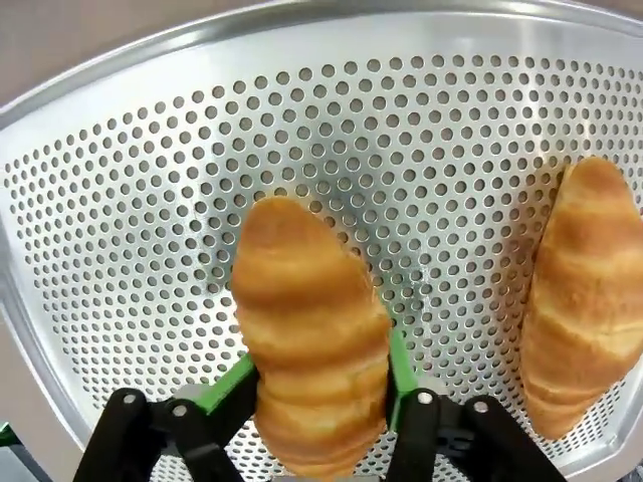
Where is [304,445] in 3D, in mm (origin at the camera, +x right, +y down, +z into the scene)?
(-6, 69, 115)

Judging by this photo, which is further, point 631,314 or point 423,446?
point 631,314

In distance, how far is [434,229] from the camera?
0.140 meters

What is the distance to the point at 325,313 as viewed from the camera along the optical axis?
110mm

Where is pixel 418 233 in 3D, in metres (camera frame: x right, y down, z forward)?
(0.038, -0.006, 0.140)

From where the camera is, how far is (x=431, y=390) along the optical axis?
11.3 cm

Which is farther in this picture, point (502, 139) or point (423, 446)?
point (502, 139)

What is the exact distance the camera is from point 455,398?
6.69 inches

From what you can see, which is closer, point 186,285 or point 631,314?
point 631,314

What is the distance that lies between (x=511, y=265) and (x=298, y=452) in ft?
0.381

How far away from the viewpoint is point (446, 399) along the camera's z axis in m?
0.103

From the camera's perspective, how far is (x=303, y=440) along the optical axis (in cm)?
11.5

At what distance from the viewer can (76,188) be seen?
0.136 m

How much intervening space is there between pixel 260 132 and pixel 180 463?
0.205 metres

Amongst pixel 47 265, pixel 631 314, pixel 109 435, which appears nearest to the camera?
pixel 109 435

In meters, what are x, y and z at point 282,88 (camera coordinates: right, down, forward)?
(-0.014, -0.057, 0.122)

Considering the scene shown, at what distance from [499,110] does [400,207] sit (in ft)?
0.183

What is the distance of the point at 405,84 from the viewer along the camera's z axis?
0.122 meters

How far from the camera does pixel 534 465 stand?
0.068 metres

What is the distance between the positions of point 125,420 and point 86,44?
145 millimetres

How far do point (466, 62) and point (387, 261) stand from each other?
8.5 centimetres

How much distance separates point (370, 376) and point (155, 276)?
0.325 feet

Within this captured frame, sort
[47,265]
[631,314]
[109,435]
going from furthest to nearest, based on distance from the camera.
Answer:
[47,265] → [631,314] → [109,435]
